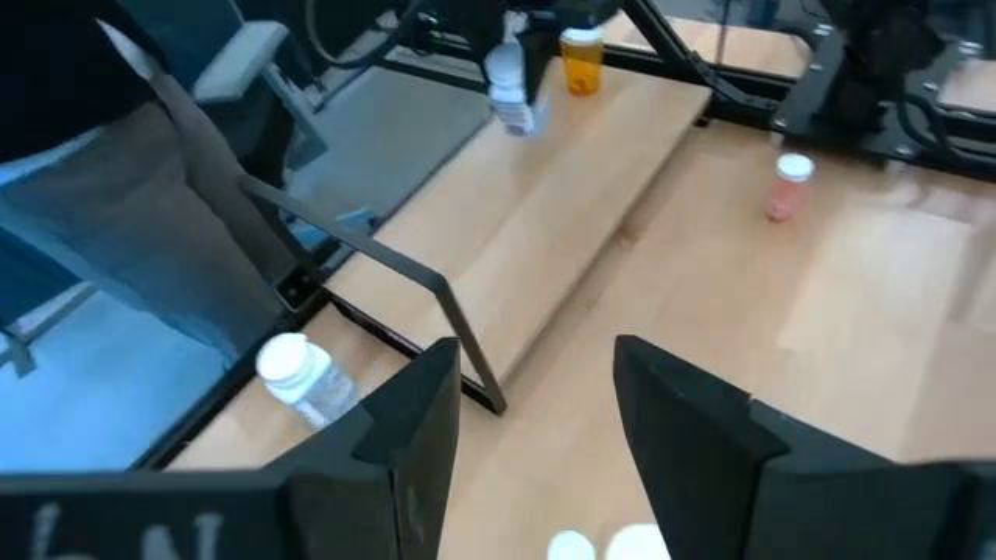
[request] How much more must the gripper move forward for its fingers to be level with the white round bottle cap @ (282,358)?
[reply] 237 millimetres
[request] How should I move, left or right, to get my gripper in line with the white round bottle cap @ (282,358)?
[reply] Left
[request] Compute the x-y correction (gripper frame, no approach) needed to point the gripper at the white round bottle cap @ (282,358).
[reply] 173 millimetres to the left, 135 millimetres down
